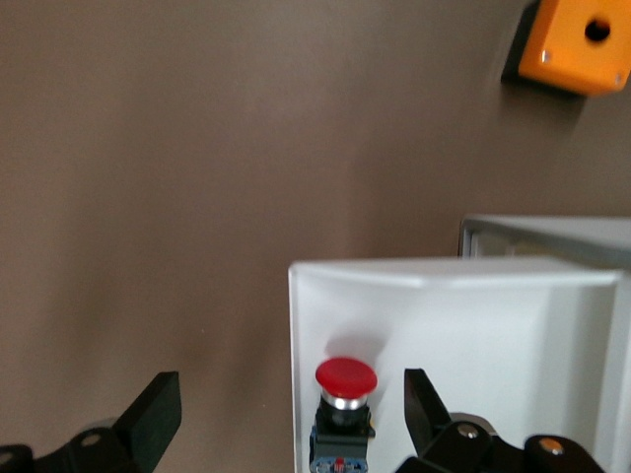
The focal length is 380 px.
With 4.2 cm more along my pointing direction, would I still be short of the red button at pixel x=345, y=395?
Yes.
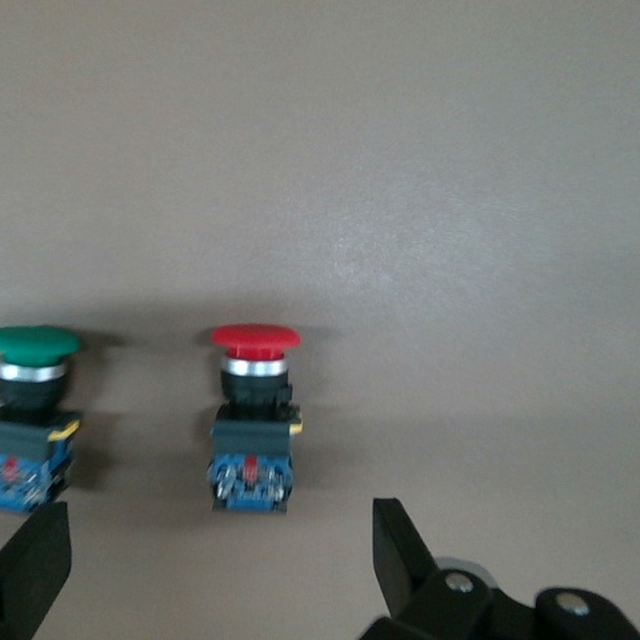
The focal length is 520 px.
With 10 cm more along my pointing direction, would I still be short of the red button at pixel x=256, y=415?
No.
